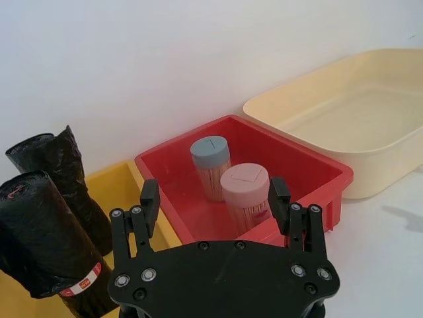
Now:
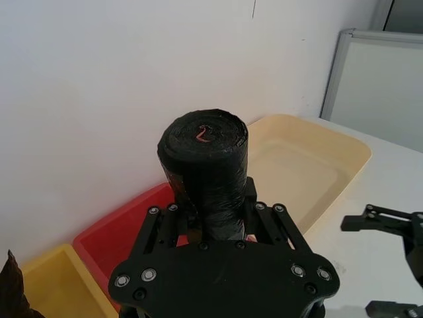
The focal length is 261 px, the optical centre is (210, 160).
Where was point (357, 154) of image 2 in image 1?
out of view
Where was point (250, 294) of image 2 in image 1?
on the gripper
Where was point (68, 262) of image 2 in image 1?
[130, 174]
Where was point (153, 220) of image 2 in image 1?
on the gripper
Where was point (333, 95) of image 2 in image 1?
out of view
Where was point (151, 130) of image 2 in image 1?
[211, 57]
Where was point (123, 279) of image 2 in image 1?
on the gripper
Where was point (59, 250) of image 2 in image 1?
[123, 163]
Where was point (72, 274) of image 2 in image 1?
[134, 188]
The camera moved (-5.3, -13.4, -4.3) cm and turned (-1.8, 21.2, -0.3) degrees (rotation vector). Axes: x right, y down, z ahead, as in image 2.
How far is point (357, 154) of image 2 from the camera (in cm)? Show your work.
Match in image 1: out of view, so can't triangulate
Depth by eye ≈ 58.5 cm
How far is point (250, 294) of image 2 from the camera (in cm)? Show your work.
Match in image 1: it moves with the camera, so can't triangulate
Depth by eye ≈ 9.8 cm
